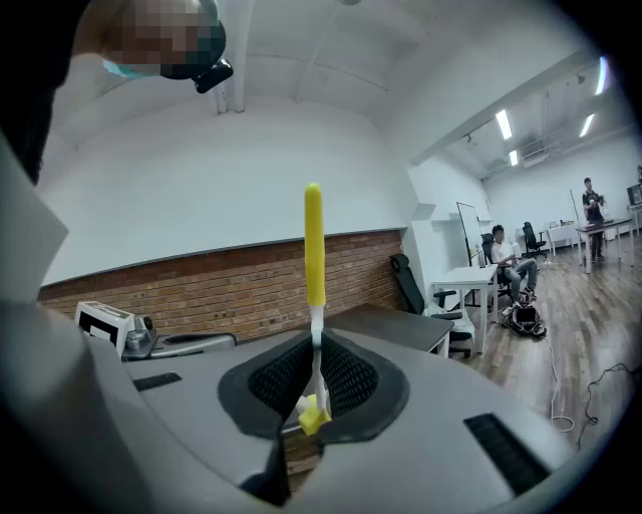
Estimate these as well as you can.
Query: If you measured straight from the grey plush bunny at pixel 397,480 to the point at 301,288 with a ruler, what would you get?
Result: No grey plush bunny in view, so I can't say.
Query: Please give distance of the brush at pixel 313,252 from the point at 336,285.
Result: Looks like 121.5 cm.
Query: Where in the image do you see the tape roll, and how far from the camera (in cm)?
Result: The camera can't see the tape roll from here.
